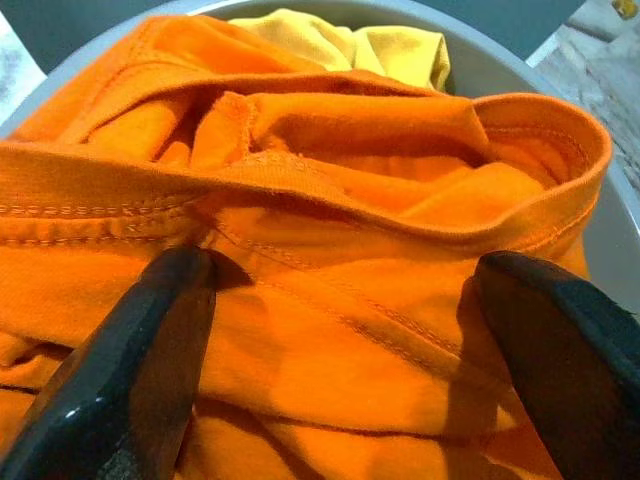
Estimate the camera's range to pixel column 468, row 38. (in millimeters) 204
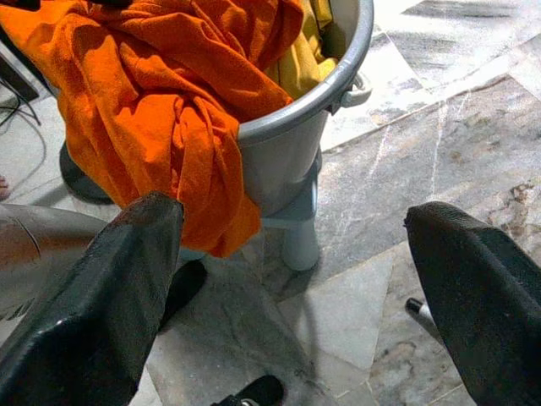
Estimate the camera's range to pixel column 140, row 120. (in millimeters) 258
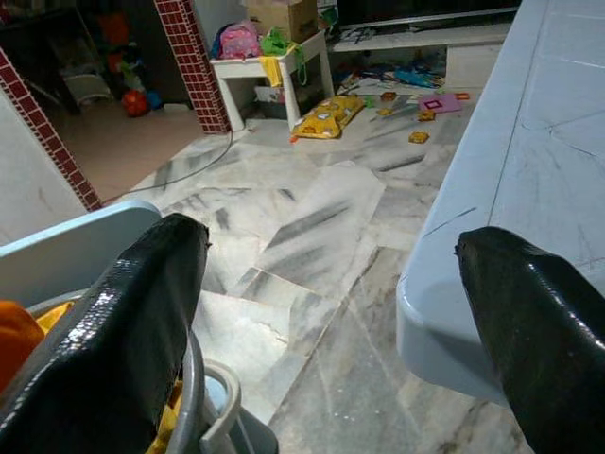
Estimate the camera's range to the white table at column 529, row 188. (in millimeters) 204
